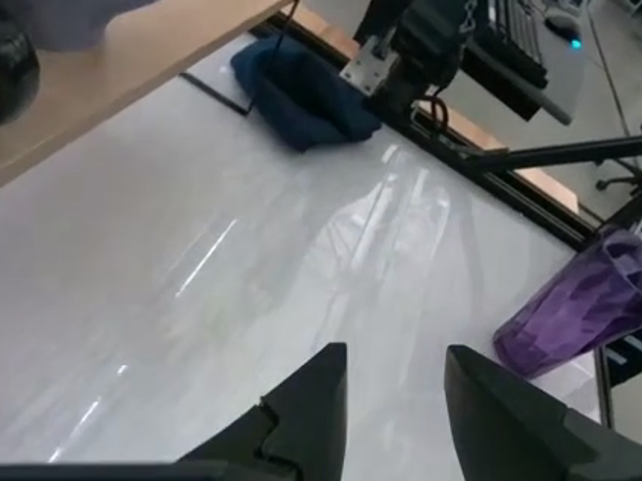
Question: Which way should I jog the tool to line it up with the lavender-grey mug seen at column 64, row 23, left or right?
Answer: left

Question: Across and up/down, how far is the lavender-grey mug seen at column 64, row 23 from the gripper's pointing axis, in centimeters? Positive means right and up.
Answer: -15.2, 9.1

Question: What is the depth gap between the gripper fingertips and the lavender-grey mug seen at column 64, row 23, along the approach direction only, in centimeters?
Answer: 17.0

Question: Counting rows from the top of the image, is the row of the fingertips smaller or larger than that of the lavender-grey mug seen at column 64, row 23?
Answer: larger

